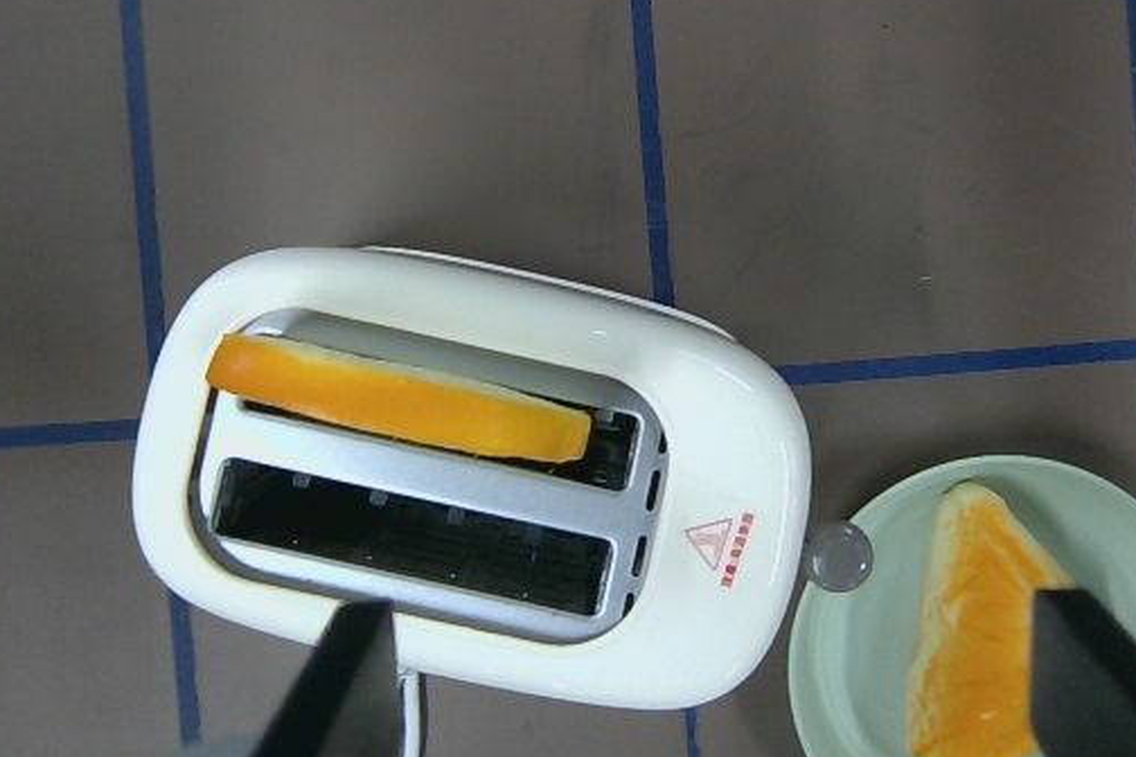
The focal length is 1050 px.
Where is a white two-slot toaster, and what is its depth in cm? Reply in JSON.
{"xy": [620, 575], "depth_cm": 34.5}
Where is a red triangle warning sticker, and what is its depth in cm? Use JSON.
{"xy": [711, 537], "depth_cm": 34.0}
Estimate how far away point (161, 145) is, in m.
0.504
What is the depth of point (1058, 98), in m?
0.505
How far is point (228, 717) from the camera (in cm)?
51.1
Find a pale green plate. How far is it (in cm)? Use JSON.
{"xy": [853, 643], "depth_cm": 50.5}
